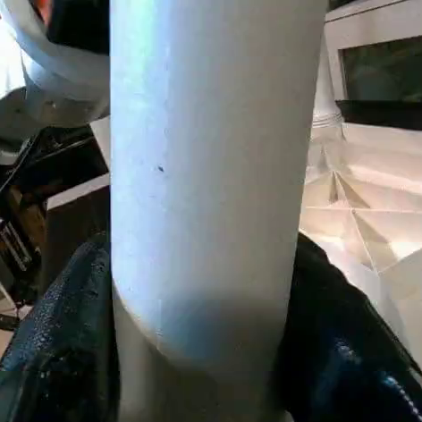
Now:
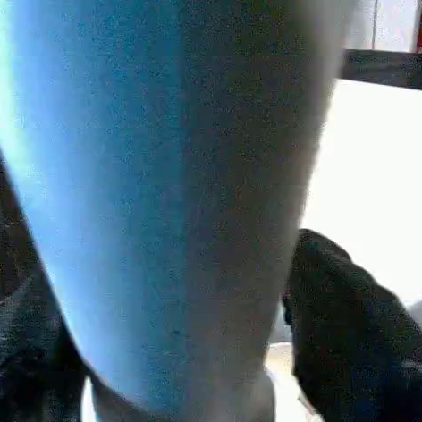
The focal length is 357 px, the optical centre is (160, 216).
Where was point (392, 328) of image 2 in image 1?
on the gripper
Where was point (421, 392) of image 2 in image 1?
on the gripper
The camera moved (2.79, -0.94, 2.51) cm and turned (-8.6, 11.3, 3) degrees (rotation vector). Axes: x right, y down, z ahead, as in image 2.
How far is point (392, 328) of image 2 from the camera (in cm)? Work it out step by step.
Match in image 1: it moves with the camera, so can't triangulate
Depth ≈ 6.0 cm
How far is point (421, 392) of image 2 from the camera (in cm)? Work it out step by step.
Match in image 1: it moves with the camera, so can't triangulate
Depth ≈ 5.3 cm
